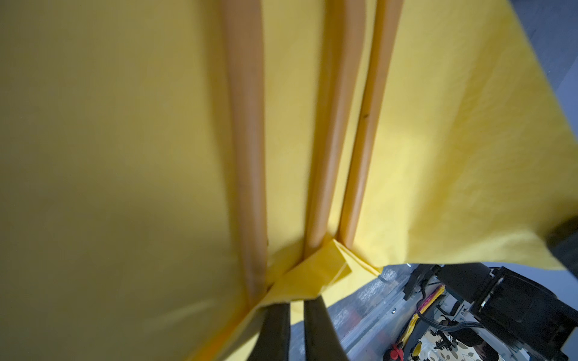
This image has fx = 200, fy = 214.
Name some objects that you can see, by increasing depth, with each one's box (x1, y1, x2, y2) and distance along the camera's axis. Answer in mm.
1. brown tube: [221, 0, 267, 306]; 43 mm
2. brown tube: [304, 0, 365, 258]; 54 mm
3. brown tube: [337, 0, 403, 248]; 62 mm

